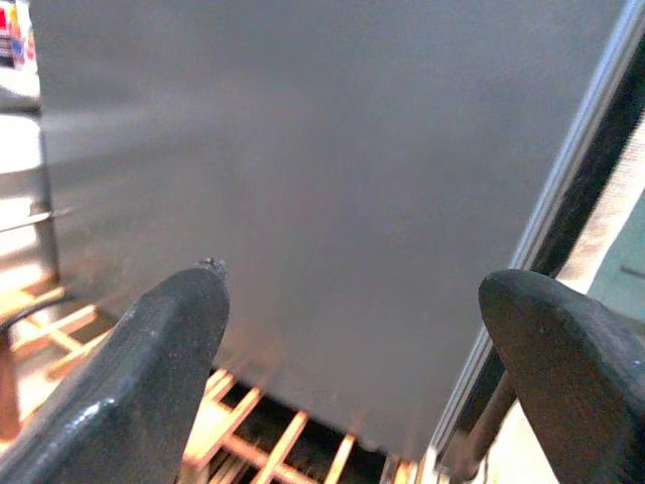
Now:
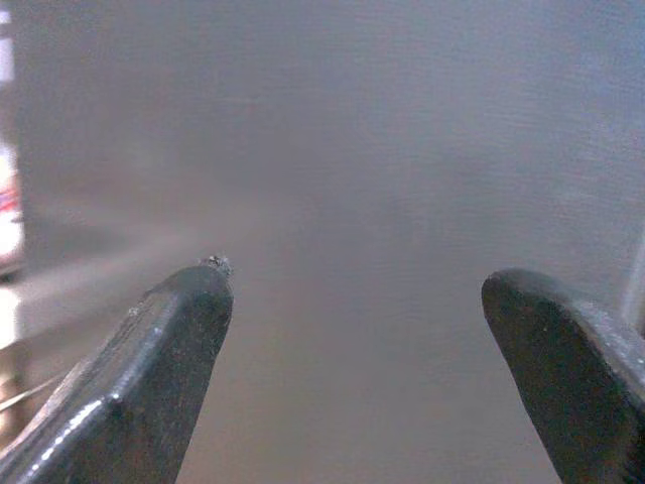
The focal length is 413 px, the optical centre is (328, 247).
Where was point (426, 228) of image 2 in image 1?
[402, 65]
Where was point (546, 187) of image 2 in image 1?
[505, 29]
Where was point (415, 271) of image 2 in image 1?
[389, 105]
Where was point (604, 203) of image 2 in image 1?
[551, 46]
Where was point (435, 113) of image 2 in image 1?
out of view
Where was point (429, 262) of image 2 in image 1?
[401, 97]
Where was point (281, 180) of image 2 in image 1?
[286, 18]
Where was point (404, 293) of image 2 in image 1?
[378, 124]
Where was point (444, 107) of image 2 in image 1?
out of view
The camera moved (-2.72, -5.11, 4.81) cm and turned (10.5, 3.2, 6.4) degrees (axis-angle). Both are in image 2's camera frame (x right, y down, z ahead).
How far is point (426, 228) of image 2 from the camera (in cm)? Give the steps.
Same point in image 1: (402, 65)
Lens distortion: small
Corrected for the turn = (402, 65) rotated by (-10.5, -3.2, -6.4) degrees = (359, 145)
Disparity in y = 145 - 228 = -83 px
Pixels from centre = 145 - 247 = -102 px
Depth = (focal length * move down - pixels from centre * move ahead) / disparity = (413 * (-5.11) - (-102) * 4.81) / (-83) = (-2110.43 - (-490.62)) / (-83) = -1619.81 / (-83) = 19.5 cm
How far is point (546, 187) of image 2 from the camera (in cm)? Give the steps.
Same point in image 1: (505, 29)
Lens distortion: small
Corrected for the turn = (505, 29) rotated by (-10.5, -3.2, -6.4) degrees = (447, 106)
Disparity in x = 447 - 546 = -99 px
Pixels from centre = 447 - 328 = 119 px
Depth = (focal length * move right - pixels from centre * move ahead) / disparity = (413 * (-2.72) - 119 * 4.81) / (-99) = (-1123.36 - 572.39) / (-99) = -1695.75 / (-99) = 17.1 cm
